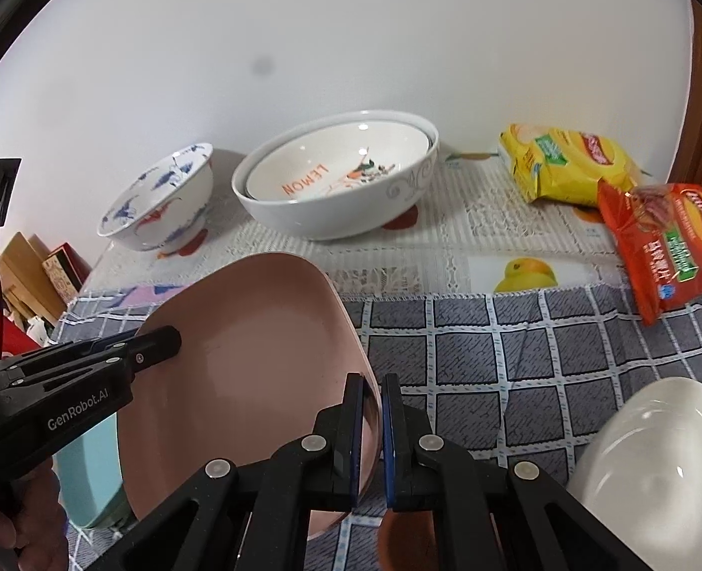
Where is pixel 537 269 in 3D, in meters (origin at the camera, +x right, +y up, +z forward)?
(0.138, 0.014, 0.200)

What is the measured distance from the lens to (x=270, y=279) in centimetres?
16.4

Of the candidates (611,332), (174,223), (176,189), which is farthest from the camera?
(174,223)

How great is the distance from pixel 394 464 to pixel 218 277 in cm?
14.1

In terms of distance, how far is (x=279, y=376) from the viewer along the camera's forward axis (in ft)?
0.468

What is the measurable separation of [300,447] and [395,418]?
0.029 metres

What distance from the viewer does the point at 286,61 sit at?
29.2cm

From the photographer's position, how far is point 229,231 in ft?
1.096

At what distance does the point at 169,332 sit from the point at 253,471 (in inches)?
4.98

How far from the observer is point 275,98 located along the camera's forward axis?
32.9 centimetres

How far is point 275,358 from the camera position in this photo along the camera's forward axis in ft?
0.485

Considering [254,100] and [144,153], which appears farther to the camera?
[144,153]

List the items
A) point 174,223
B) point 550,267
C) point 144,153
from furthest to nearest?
point 144,153
point 174,223
point 550,267

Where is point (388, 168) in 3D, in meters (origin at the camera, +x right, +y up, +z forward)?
(0.039, 0.128, 0.317)

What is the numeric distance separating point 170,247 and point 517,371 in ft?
1.256

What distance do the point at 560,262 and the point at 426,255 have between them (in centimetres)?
11.0

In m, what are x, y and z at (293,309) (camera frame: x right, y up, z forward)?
(-0.030, -0.012, 0.158)

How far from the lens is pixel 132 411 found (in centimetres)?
12.7

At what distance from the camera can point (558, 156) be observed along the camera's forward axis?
0.224 metres

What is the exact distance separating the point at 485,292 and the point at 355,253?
0.353ft

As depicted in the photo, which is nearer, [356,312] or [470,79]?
[356,312]

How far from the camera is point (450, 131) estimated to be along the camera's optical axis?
338 mm

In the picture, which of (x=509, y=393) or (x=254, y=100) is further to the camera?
(x=254, y=100)
